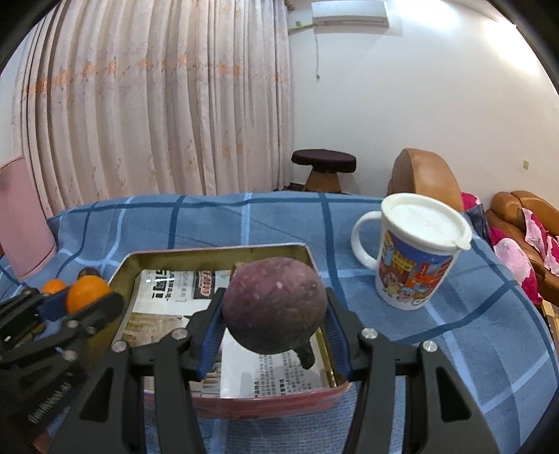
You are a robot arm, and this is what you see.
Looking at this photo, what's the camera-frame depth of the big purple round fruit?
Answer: 0.084 meters, roughly.
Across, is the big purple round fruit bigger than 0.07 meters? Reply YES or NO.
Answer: NO
